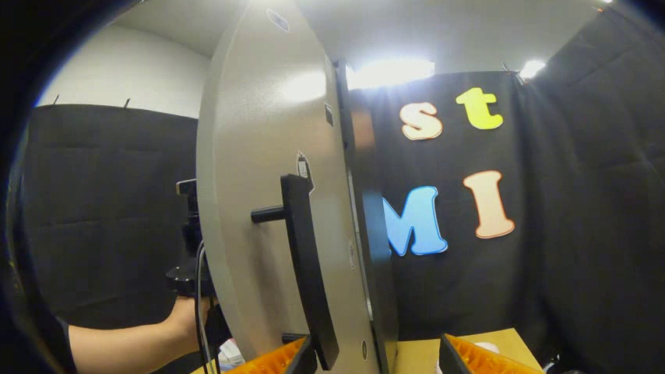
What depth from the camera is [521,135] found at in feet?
2.718

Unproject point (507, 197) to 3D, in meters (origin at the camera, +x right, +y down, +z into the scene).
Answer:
(0.670, 0.019, 0.795)

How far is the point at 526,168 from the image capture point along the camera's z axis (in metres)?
0.788

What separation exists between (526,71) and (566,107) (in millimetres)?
382

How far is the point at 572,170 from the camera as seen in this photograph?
1.924ft

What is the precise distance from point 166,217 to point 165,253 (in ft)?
0.584

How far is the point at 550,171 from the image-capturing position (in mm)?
693

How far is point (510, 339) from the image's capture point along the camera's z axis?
0.516m

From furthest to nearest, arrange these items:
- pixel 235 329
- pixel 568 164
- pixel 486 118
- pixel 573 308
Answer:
pixel 486 118 → pixel 568 164 → pixel 573 308 → pixel 235 329

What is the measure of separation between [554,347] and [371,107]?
1495 millimetres

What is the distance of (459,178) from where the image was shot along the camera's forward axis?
0.893 metres

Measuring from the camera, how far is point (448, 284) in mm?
795

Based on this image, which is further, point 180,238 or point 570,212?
point 180,238

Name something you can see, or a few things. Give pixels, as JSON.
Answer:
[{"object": "cabinet door", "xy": [265, 176]}]

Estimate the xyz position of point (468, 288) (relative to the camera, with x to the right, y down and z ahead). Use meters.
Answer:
(0.508, 0.425, 0.762)

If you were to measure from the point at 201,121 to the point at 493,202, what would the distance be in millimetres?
975

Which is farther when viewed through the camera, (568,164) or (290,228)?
(568,164)

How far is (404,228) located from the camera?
2.974ft
